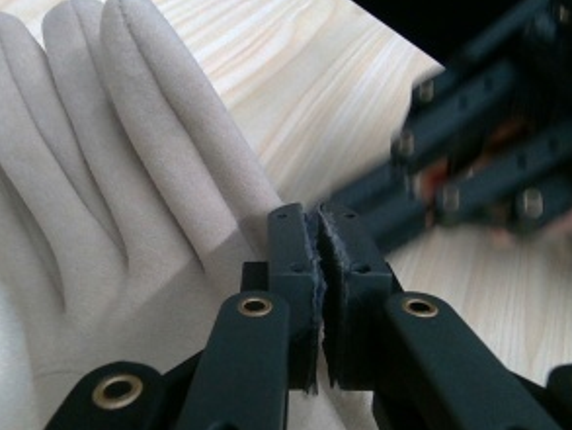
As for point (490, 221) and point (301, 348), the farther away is point (490, 221).
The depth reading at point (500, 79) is 14.5 centimetres.
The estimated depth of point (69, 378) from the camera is 9.6 centimetres.
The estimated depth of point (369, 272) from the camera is 7.8 centimetres.
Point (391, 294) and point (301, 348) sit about 2.0 centimetres from each other.
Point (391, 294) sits 7.9 centimetres from the camera.
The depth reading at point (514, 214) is 13.0 centimetres.
